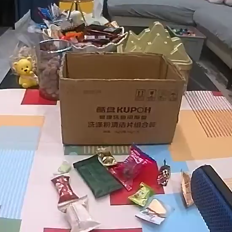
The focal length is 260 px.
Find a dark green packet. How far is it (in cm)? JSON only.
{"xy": [97, 178], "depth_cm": 44.3}
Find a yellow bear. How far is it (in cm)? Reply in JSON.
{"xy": [24, 71], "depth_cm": 73.7}
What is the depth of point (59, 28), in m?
0.933
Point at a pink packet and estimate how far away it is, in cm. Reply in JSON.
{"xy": [131, 165], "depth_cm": 43.8}
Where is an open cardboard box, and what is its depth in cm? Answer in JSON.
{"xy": [120, 102], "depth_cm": 47.1}
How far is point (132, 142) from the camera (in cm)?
52.2
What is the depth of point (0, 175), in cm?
45.6
